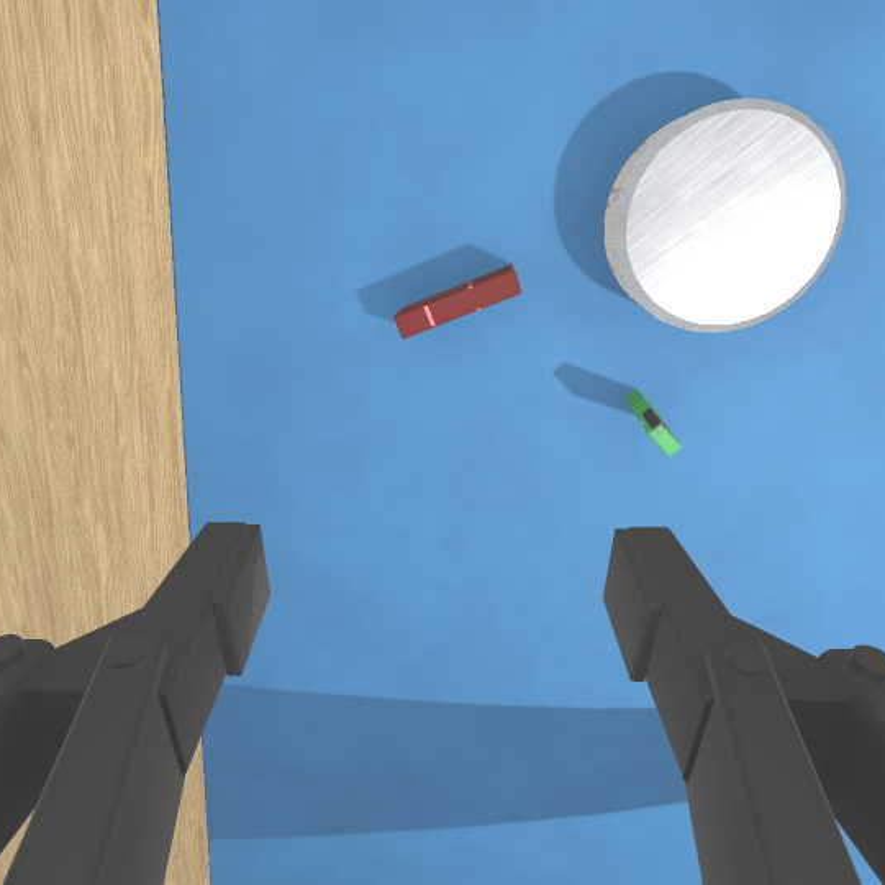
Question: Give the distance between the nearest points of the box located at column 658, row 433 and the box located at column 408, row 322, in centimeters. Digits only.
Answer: 7

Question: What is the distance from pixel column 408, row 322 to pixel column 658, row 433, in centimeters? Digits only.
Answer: 11

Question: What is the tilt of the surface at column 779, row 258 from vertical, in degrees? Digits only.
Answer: 90

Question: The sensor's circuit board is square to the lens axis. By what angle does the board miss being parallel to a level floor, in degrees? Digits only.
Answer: 22

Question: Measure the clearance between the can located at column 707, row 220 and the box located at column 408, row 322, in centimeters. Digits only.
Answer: 4

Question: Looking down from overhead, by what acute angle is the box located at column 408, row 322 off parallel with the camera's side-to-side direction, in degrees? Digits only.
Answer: 22

